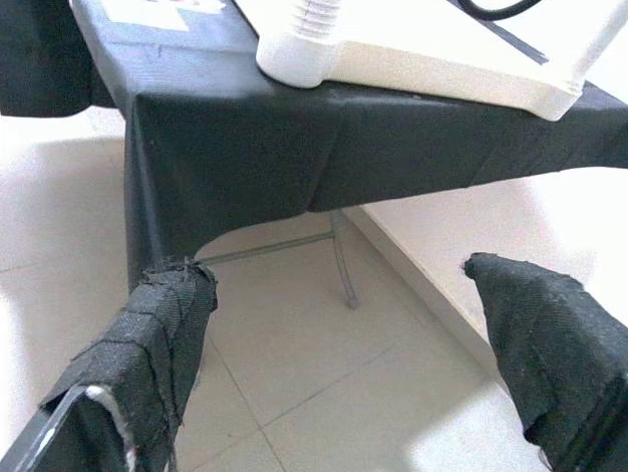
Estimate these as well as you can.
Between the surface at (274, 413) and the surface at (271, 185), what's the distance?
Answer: Approximately 65.1 centimetres
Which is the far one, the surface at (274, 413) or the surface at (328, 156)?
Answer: The surface at (274, 413)
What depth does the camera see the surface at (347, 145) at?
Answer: Approximately 35.0 centimetres
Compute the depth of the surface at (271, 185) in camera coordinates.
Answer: Approximately 33.2 centimetres
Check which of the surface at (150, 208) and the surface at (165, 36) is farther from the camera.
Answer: The surface at (165, 36)
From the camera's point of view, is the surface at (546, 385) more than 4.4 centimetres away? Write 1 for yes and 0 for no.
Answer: 1
